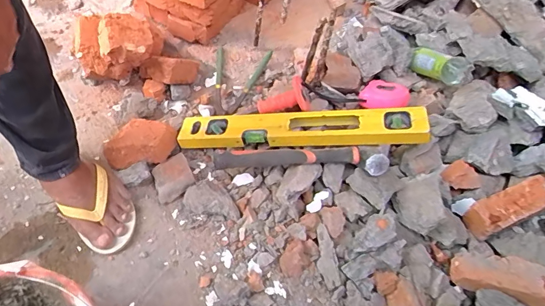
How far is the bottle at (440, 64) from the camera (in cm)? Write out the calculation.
Opposite edges: (412, 56), (469, 71)
Physical size: about 12.0 cm
Size in pixels = sqrt((469 - 412)^2 + (71 - 56)^2) = 59 px
Focal length: about 390 px
Distance = focal length * physical size / size in pixels = 390 * 12.0 / 59 = 79.3 cm
